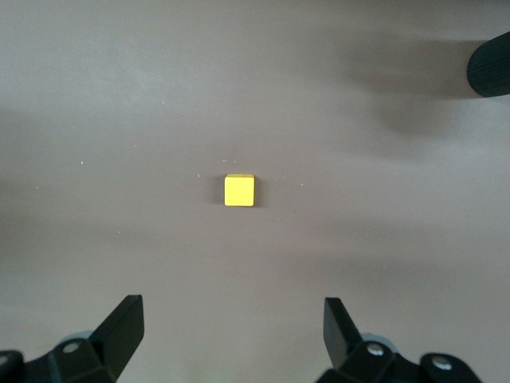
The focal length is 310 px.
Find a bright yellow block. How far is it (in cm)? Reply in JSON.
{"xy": [240, 185], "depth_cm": 52.8}
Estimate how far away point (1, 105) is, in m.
0.555
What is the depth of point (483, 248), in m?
0.595
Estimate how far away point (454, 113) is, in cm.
55.0
